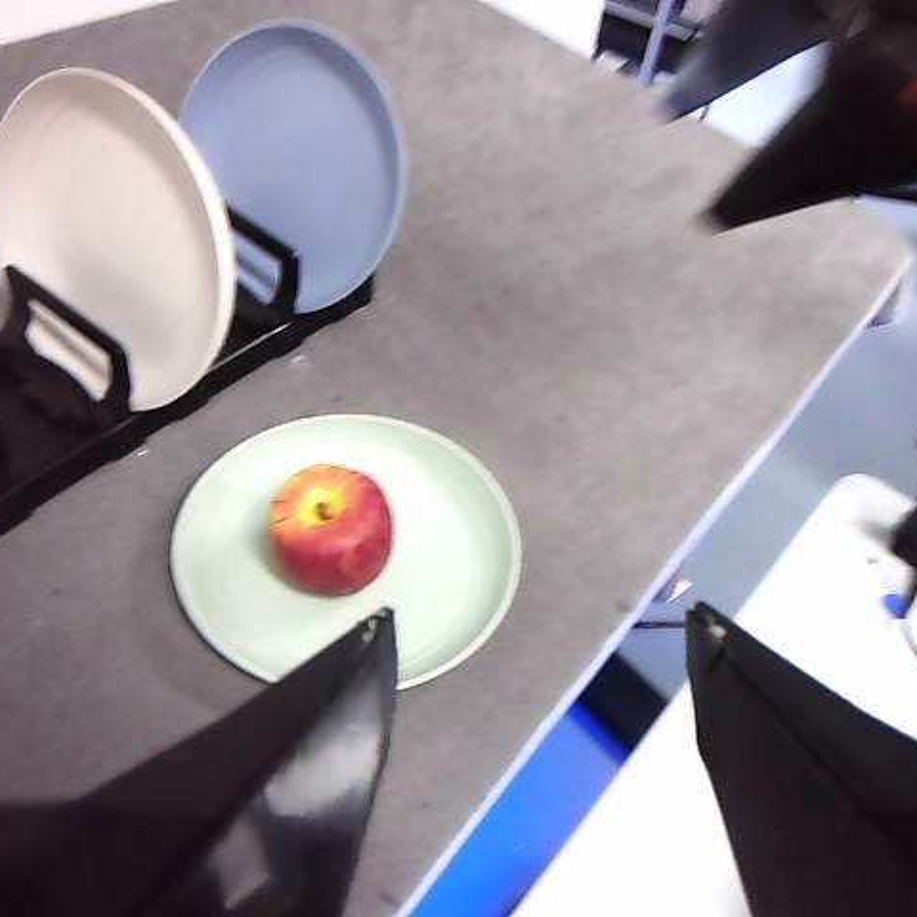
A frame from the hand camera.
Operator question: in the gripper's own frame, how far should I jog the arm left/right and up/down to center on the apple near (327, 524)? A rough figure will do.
119 mm left; 130 mm down
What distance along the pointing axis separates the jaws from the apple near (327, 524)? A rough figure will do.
322 mm
